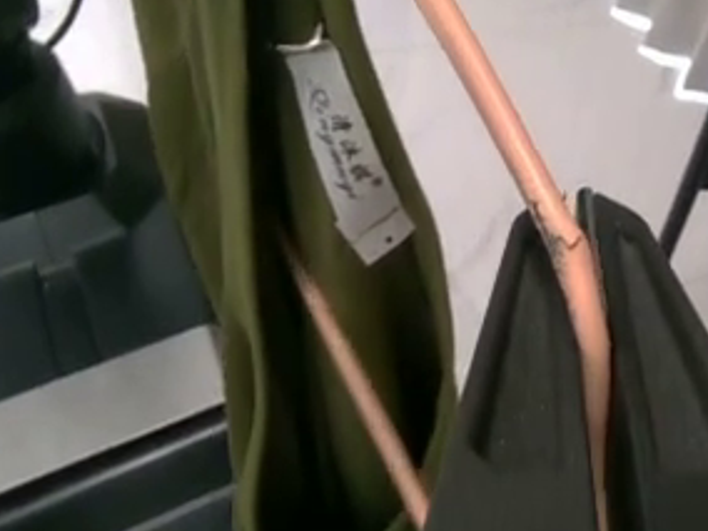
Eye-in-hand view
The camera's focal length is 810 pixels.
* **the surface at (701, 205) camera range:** 1.52m
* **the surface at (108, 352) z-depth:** 0.45m
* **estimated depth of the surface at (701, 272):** 1.42m
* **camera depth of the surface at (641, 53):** 1.83m
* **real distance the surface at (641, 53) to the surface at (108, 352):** 1.70m
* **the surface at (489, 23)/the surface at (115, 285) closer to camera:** the surface at (115, 285)
